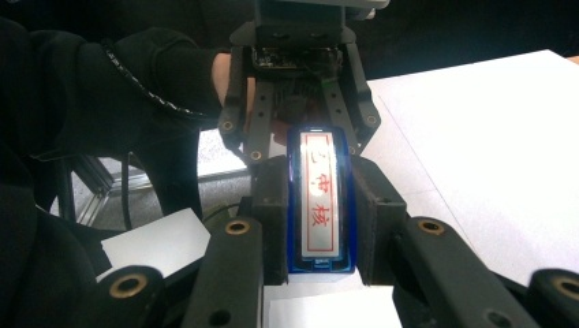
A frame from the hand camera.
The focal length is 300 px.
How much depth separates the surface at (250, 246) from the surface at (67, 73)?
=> 19.8 centimeters
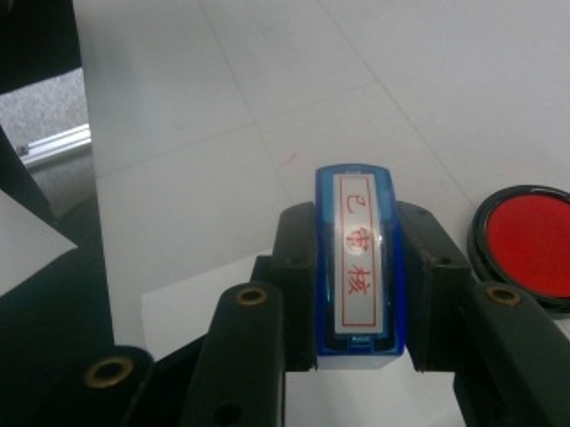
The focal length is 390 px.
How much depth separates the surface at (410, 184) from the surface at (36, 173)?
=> 104.1 centimeters
